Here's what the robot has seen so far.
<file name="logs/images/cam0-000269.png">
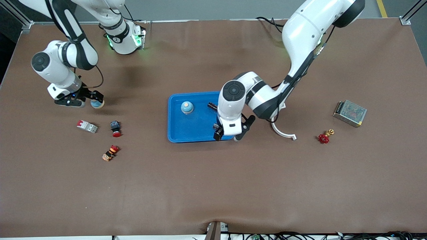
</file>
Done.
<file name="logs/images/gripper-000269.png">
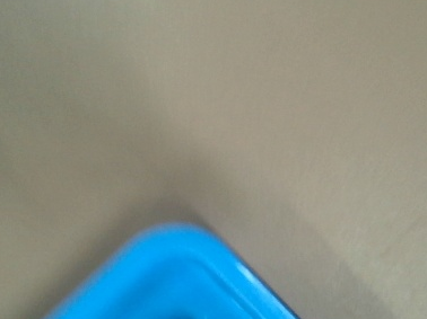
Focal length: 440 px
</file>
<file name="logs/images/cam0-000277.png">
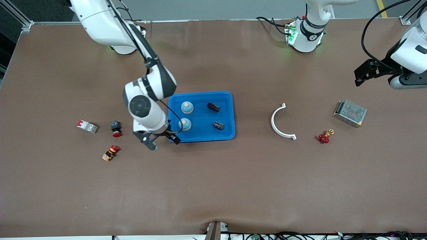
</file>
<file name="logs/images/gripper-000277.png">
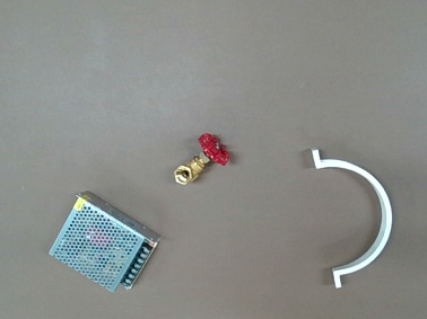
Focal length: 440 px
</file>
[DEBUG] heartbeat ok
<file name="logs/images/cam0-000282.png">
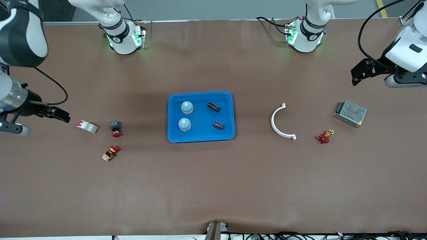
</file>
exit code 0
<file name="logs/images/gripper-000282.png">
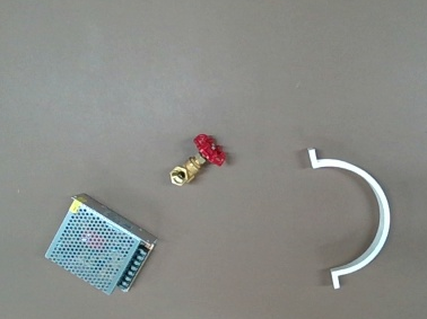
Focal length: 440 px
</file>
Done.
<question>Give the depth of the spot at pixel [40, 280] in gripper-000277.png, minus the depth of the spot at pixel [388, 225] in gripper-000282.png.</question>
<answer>107 mm.</answer>
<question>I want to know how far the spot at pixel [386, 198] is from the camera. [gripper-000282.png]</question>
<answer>Approximately 595 mm.</answer>
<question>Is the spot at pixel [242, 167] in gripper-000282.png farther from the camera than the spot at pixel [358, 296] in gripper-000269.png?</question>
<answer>Yep.</answer>
